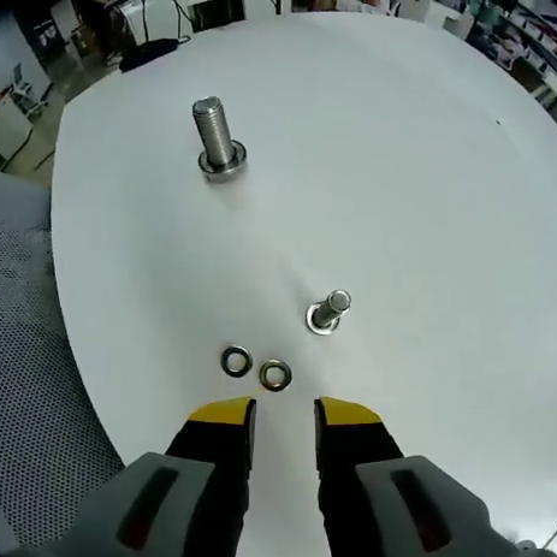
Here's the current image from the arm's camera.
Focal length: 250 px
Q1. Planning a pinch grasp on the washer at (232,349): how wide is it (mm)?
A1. roughly 19 millimetres

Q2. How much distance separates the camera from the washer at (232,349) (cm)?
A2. Close to 15.1 centimetres.

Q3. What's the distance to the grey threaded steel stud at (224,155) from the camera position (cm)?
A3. I'd estimate 16.1 centimetres.

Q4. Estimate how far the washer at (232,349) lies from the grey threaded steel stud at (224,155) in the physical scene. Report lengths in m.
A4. Close to 0.132 metres.

